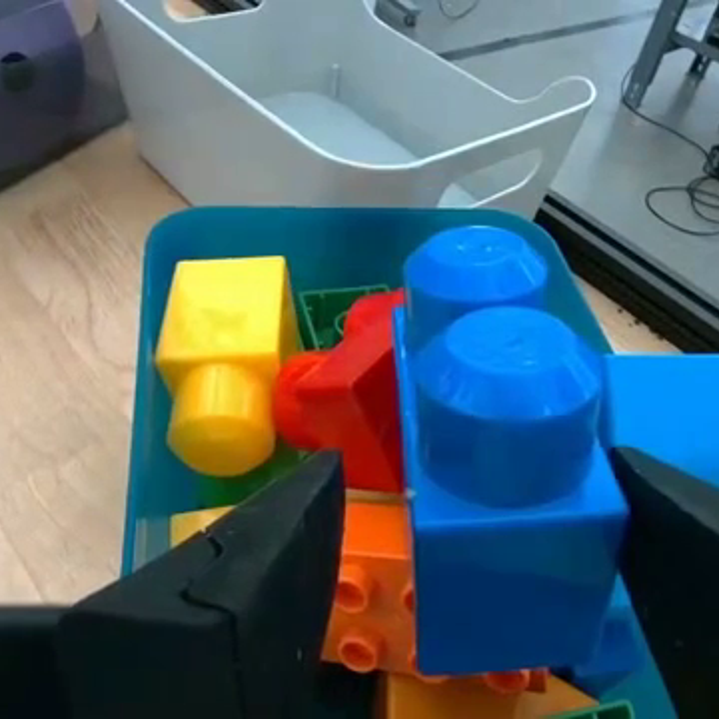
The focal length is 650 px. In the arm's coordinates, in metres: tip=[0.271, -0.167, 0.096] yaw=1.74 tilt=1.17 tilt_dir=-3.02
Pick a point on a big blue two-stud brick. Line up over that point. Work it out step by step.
Big blue two-stud brick: at (498, 470)
Where the gripper would land: (472, 473)
Gap right in the image ≈ -0.001 m
Gap up in the image ≈ -0.013 m
Image right, in the arm's axes = (cos(yaw), sin(yaw)) = (cos(1.74), sin(1.74)) = (-0.168, 0.986)
Image up, in the arm's axes = (-sin(yaw), cos(yaw)) = (-0.986, -0.168)
Move = gap right × image right + gap up × image up = -0.001 × (-0.168, 0.986) + (-0.013) × (-0.986, -0.168) = (0.013, 0.001) m
New position = tip + move = (0.271, -0.167) + (0.013, 0.001) = (0.284, -0.166) m
Distance to move = √(0.013² + 0.001²) = 0.013 m
Lined up before moving (within 0.02 m)? 0.013 < 0.02, so yes
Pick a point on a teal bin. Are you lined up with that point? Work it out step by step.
Teal bin: at (142, 524)
Where the gripper would land: (472, 473)
Gap right in the image ≈ -0.063 m
Gap up in the image ≈ 0.010 m (as if seen from straight overhead; perspective puts the point's pixel below the landing spot)
Image right, in the arm's axes = (cos(yaw), sin(yaw)) = (cos(1.74), sin(1.74)) = (-0.168, 0.986)
Image up, in the arm's axes = (-sin(yaw), cos(yaw)) = (-0.986, -0.168)
Move = gap right × image right + gap up × image up = -0.063 × (-0.168, 0.986) + 0.010 × (-0.986, -0.168) = (0.001, -0.064) m
New position = tip + move = (0.271, -0.167) + (0.001, -0.064) = (0.272, -0.231) m
Distance to move = √(0.001² + (-0.064)²) = 0.064 m
Lined up (within 0.02 m)? 0.064 ≥ 0.02, so no
